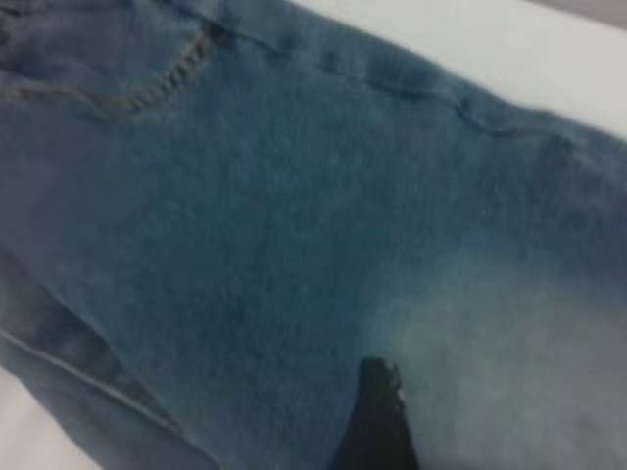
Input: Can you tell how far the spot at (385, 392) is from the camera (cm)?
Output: 10.9
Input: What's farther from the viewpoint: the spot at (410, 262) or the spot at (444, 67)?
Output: spot at (444, 67)
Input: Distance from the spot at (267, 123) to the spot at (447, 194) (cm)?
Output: 8.7
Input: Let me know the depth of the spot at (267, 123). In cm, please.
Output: 27.5
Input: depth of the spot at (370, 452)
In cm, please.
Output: 9.0
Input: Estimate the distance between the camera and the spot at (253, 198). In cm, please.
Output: 26.2
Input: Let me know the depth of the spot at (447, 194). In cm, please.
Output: 26.1
